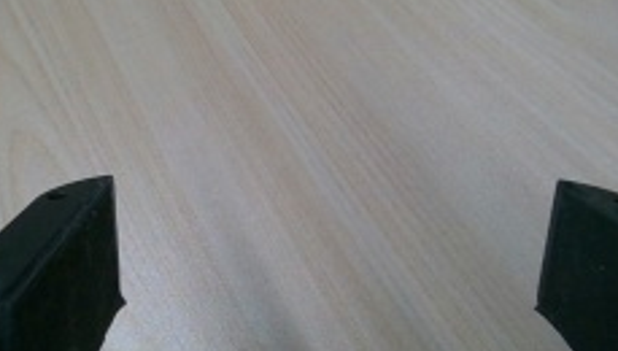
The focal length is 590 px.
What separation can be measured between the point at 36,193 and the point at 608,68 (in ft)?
0.544

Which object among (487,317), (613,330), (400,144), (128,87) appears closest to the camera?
(613,330)

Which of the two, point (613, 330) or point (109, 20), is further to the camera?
point (109, 20)

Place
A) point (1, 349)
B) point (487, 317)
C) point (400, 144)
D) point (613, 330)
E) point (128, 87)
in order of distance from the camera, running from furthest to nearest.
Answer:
point (128, 87) > point (400, 144) > point (487, 317) > point (613, 330) > point (1, 349)

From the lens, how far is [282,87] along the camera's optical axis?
176mm

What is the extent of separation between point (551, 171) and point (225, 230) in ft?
0.278

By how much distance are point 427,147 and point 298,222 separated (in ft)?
0.132

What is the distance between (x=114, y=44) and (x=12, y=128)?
0.043m

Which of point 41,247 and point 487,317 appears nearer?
point 41,247

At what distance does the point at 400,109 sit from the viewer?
16.7 centimetres

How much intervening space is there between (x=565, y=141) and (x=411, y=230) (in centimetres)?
4.7

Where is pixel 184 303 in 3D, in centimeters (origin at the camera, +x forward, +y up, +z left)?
(14.7, -3.2, 3.1)

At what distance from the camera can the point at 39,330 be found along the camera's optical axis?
0.069m

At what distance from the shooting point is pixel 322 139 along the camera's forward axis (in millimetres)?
165

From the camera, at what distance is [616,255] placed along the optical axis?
0.083 meters

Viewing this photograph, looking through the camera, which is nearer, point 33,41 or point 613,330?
point 613,330

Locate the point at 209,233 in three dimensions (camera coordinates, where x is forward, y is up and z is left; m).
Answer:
(0.155, -0.015, 0.027)

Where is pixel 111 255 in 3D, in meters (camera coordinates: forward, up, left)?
(0.093, -0.013, 0.032)

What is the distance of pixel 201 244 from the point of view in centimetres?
15.4

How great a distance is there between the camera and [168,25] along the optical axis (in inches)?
7.70

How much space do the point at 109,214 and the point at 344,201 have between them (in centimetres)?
7.5

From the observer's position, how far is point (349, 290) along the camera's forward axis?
5.63 inches

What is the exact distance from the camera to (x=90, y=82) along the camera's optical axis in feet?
0.617
